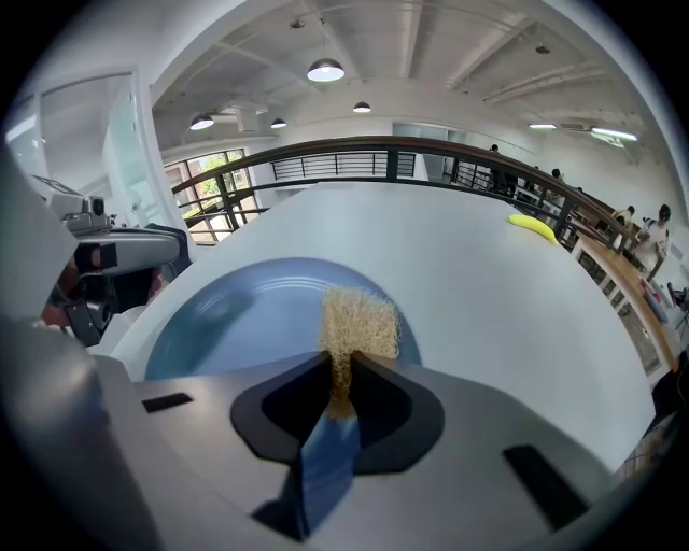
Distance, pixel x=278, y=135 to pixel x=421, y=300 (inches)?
About 302.6 inches
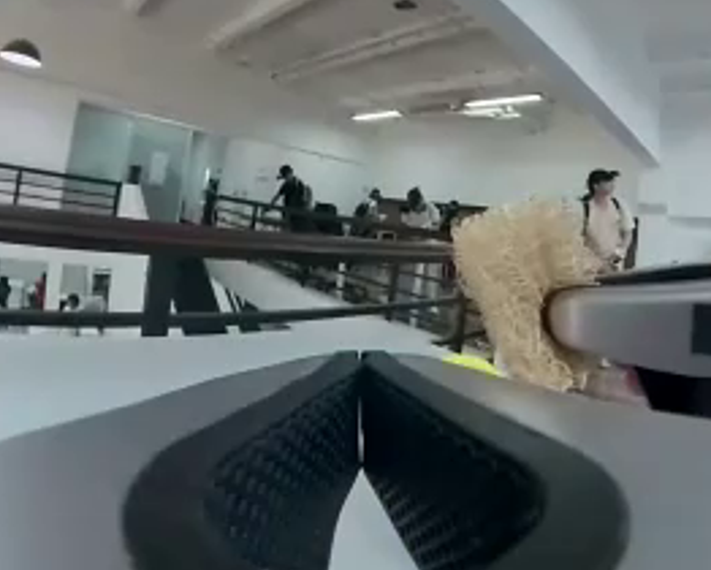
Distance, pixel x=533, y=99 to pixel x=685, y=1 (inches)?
About 94.6 inches
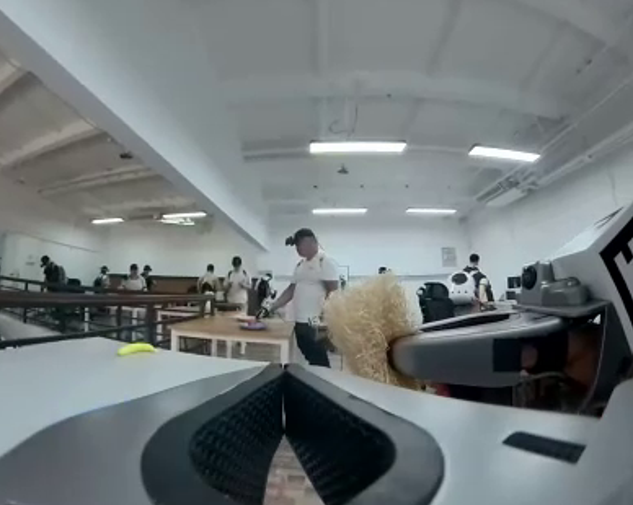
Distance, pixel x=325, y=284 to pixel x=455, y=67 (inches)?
About 125.3 inches
